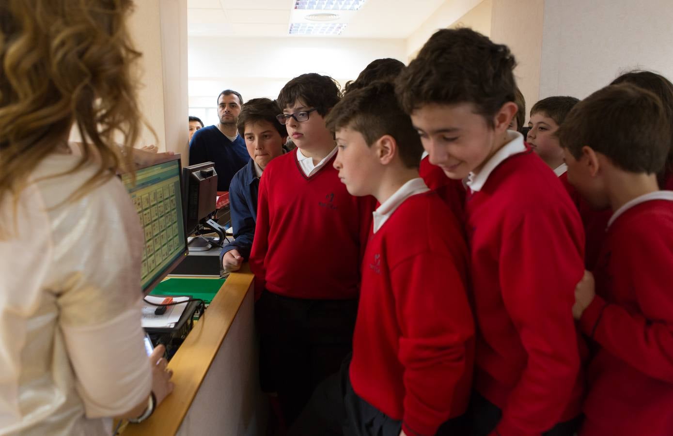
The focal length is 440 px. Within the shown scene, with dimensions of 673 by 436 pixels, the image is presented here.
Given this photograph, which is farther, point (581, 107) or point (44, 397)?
point (581, 107)

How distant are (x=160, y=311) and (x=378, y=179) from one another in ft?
2.35

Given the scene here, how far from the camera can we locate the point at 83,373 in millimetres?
566

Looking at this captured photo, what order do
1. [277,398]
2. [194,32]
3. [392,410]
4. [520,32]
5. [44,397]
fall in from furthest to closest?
[194,32] → [520,32] → [277,398] → [392,410] → [44,397]

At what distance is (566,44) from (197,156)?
2708mm

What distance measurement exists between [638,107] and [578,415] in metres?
0.71

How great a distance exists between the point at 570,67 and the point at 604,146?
2.50m

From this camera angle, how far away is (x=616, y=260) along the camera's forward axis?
0.92m

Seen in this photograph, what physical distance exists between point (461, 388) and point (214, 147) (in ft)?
8.95

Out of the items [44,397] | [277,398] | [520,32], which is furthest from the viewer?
[520,32]

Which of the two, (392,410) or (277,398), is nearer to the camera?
(392,410)

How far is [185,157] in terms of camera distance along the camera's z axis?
105 inches

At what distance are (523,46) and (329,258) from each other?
2.61 metres

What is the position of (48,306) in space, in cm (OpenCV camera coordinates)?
(-35, 11, 53)

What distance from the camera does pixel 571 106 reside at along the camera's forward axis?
1.89m

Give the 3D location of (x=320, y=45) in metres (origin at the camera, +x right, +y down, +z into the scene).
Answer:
(-0.26, -2.74, 6.99)

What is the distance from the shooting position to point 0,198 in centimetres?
49

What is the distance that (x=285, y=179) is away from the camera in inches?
61.5

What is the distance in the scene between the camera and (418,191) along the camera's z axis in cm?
101

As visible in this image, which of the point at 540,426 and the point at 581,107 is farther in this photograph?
the point at 581,107

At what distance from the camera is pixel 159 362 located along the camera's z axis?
928 mm

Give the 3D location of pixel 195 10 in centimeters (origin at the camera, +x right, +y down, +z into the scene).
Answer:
(-168, -246, 523)

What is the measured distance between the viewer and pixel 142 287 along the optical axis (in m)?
1.06
